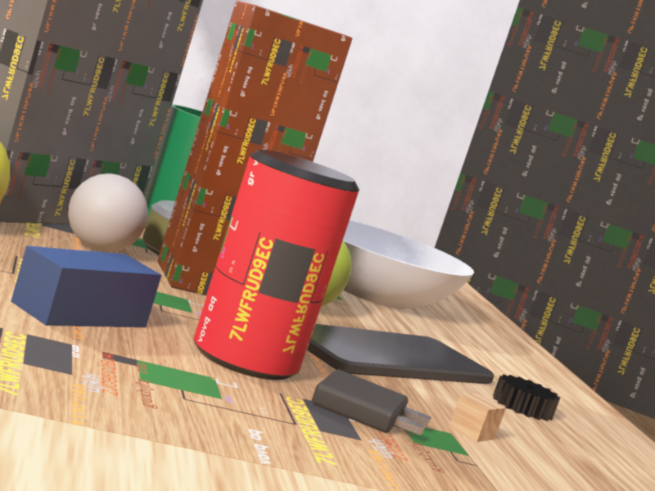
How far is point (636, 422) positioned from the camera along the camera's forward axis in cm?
365.9

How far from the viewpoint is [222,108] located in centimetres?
75.7

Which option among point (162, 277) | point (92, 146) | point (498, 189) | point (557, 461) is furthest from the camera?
point (498, 189)

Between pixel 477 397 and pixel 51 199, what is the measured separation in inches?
14.35

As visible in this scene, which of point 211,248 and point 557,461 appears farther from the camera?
point 211,248

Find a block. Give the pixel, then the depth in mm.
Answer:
(84, 288), 614 mm

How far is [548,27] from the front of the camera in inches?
148.08

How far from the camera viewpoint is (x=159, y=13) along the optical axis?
861 millimetres

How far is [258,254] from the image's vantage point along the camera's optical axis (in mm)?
616

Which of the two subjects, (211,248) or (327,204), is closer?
(327,204)

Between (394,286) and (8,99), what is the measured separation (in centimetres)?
33.5

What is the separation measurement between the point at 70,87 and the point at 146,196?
0.16m

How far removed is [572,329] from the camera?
383.1 cm

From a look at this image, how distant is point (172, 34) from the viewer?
88.4 centimetres

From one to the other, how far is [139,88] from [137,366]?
346mm

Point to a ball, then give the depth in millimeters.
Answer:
(108, 213), 778 millimeters

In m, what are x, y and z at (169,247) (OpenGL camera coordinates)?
(-0.115, -0.001, -0.804)

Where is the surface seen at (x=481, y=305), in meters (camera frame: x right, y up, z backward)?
(0.151, -0.059, -1.093)

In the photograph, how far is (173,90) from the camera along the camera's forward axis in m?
0.91
